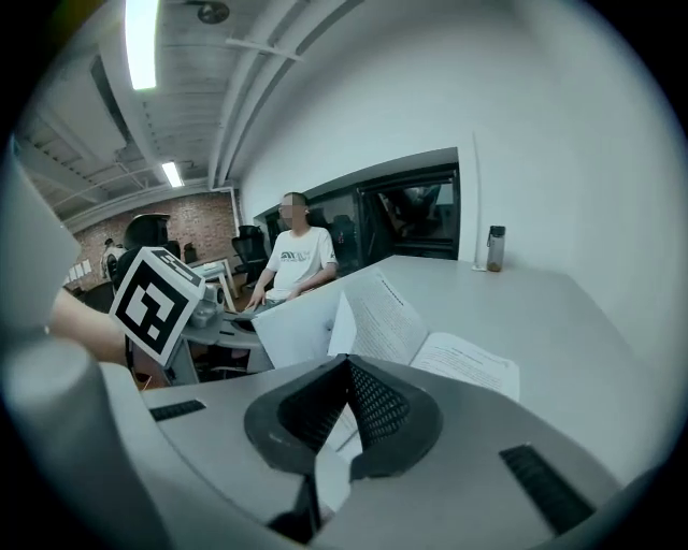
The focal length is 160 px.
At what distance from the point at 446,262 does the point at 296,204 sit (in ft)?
3.290

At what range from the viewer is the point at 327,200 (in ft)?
5.810

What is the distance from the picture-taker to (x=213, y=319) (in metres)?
0.136

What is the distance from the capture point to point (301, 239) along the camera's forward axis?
1117 mm

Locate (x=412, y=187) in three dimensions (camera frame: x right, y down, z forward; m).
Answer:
(0.508, -0.697, 1.129)

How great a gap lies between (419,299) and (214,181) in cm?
434.8

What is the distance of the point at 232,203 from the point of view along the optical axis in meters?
3.255

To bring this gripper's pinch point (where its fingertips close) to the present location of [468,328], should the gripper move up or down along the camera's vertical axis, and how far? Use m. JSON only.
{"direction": "down", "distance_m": 0.060}

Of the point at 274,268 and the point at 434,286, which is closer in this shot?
the point at 434,286

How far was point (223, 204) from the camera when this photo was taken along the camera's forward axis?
3180 millimetres

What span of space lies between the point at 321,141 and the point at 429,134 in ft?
3.064

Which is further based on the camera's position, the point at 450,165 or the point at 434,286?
the point at 450,165

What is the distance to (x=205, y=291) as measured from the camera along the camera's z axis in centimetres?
13.8

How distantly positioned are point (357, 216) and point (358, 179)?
13.69 inches

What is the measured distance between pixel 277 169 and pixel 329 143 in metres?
1.047

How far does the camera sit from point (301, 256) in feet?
3.627

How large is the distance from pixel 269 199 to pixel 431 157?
2193mm

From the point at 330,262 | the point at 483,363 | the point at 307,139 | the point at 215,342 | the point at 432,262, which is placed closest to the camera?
the point at 215,342

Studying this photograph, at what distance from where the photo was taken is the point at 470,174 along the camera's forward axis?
24.29 inches

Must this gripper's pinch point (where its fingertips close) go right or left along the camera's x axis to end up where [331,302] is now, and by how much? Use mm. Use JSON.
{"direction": "left", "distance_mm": 43}

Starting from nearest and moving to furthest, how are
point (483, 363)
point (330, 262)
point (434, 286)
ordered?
point (483, 363)
point (434, 286)
point (330, 262)

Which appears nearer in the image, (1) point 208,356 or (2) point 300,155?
(1) point 208,356

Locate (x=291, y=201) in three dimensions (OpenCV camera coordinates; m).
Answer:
(-0.377, -0.511, 1.017)

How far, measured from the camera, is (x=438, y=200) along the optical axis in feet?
3.452

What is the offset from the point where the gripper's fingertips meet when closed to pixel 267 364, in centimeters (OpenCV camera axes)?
(-7.0, 3.2, 2.9)

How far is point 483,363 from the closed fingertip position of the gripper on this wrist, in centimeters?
26.1

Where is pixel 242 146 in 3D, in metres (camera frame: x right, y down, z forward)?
(-1.842, -2.283, 2.104)
